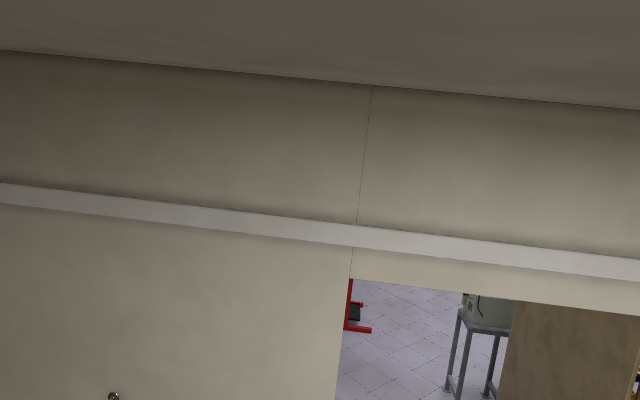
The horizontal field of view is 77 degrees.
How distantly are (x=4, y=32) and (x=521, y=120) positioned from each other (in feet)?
4.43

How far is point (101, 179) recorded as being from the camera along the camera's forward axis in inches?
52.71

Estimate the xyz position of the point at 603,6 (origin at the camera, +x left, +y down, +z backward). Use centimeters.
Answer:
(-26.0, -17.8, -36.7)

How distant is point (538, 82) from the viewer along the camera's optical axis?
840mm

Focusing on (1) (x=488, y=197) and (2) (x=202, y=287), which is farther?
(2) (x=202, y=287)

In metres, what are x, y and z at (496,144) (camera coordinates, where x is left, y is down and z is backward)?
(-0.531, -0.167, -1.202)

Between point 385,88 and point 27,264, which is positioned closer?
point 385,88

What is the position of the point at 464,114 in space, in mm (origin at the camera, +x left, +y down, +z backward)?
(-432, -256, -1195)

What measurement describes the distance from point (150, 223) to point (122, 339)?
45.4 cm

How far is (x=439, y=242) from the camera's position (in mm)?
1228

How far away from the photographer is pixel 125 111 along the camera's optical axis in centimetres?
129.0

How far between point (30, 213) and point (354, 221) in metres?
1.12

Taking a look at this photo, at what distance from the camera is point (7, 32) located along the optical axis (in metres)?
0.91

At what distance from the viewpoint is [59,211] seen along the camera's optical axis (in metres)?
1.37

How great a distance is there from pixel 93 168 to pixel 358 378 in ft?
12.03

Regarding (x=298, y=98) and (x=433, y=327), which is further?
(x=433, y=327)

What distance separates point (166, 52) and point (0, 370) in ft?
4.64

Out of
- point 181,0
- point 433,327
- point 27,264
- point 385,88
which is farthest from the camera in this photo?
point 433,327

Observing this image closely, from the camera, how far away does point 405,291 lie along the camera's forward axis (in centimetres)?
662.6

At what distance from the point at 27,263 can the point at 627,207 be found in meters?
1.99

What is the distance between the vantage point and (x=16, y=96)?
1.31 m

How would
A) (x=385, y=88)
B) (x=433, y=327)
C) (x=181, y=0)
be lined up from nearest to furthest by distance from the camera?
(x=181, y=0) < (x=385, y=88) < (x=433, y=327)

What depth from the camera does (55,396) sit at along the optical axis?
4.954 ft
